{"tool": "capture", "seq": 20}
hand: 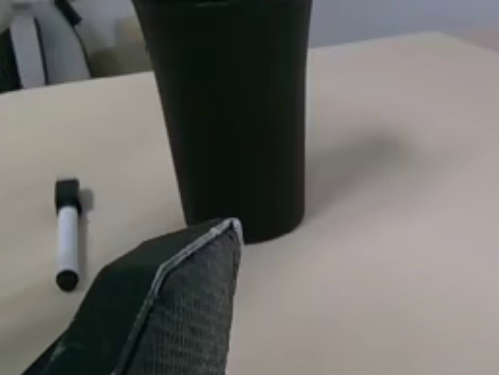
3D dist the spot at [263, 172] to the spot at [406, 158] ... 12.6 centimeters
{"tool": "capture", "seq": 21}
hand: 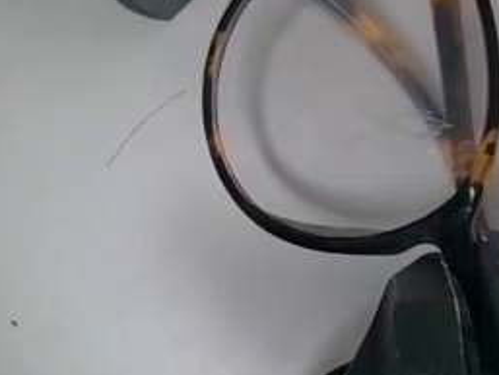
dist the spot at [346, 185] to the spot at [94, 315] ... 4.6 centimeters
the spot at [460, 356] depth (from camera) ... 6.8 centimeters
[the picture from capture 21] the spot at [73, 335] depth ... 13.0 centimeters
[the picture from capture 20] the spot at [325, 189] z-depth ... 41.5 centimeters
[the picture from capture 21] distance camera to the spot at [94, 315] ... 13.0 centimeters
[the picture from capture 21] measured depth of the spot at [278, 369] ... 12.0 centimeters
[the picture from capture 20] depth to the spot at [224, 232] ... 9.7 centimeters
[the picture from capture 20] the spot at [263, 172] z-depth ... 35.4 centimeters
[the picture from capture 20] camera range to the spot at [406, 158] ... 44.6 centimeters
